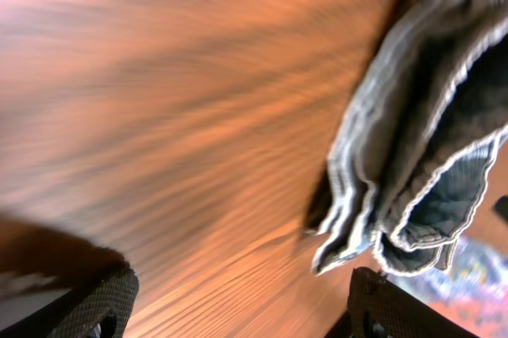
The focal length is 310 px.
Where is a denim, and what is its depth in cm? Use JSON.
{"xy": [449, 92], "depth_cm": 14.7}
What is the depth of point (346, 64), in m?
0.142
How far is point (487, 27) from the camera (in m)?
0.136
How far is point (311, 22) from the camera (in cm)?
10.9
